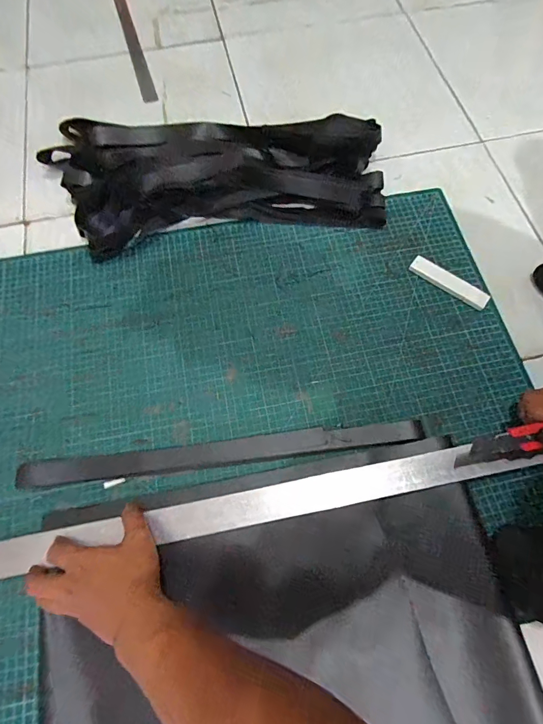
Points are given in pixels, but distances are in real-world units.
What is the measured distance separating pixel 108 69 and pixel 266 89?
32.0 cm

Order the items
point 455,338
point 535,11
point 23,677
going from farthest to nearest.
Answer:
point 535,11 → point 455,338 → point 23,677

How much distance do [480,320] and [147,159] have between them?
57.1 centimetres

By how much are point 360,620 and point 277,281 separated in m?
0.440

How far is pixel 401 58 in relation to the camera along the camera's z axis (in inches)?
28.91

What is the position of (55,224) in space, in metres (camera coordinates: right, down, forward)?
(-0.346, -0.220, 0.582)

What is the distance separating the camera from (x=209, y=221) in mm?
587

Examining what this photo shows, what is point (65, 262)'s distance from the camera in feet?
1.846

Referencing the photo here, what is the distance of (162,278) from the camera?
0.554 m

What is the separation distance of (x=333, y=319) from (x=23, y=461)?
44.8cm

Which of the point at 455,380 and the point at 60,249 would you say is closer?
the point at 455,380

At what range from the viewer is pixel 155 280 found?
55.3cm

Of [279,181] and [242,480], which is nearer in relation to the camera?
[242,480]

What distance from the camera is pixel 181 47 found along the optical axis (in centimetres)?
75.7

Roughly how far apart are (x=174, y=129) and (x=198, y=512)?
0.599 meters

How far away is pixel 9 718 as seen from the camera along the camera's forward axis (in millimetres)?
367

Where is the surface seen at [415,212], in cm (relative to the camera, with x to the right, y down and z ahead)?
(23.3, -24.2, 59.0)

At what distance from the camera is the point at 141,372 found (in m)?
0.499

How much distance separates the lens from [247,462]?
45.1 cm

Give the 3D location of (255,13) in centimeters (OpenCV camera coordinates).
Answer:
(-3.4, -73.9, 77.1)

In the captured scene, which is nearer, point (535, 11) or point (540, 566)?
point (540, 566)

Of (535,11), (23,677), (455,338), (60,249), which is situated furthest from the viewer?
(535,11)

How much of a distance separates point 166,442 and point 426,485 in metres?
0.322
